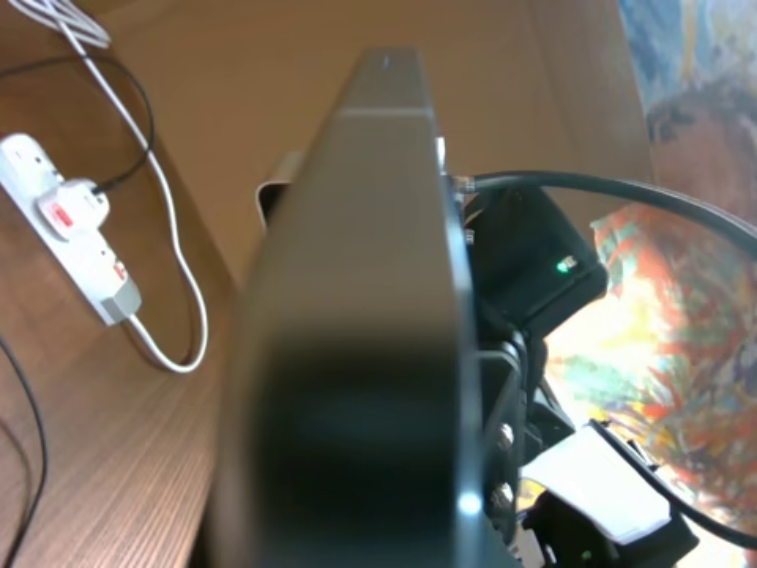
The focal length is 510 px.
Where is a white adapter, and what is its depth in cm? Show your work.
Position in the image: (16, 160)
Endpoints: (10, 136), (140, 306)
Size in the image = √((140 − 10)² + (306 − 136)²) = 214 px
True size ≈ 20.4 cm
Distance = focal length × true size / size in the image = 510 × 20.4 / 214 = 48.6 cm
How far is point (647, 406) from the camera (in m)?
2.698
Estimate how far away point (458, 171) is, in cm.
87.6
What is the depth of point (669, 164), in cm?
242.2
